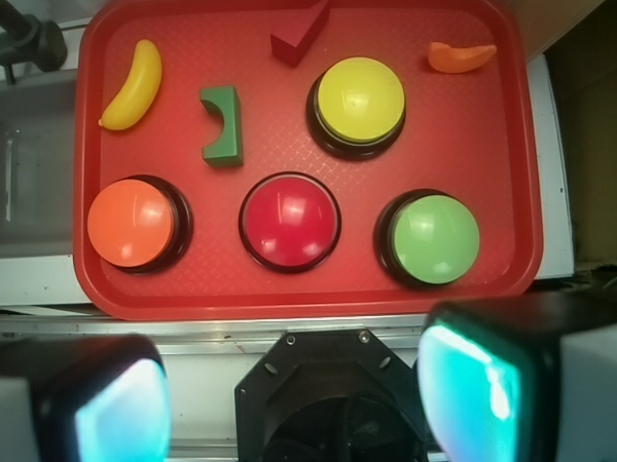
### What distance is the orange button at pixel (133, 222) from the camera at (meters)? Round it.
The z-distance from the camera to the orange button at pixel (133, 222) is 0.27 m.

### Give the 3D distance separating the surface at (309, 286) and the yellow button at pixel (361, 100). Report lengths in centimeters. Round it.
The Euclidean distance from the surface at (309, 286) to the yellow button at pixel (361, 100) measures 17 cm.

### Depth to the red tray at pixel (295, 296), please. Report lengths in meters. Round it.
Seen from the camera, the red tray at pixel (295, 296) lies at a depth of 0.31 m.

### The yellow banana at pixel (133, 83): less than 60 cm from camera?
yes

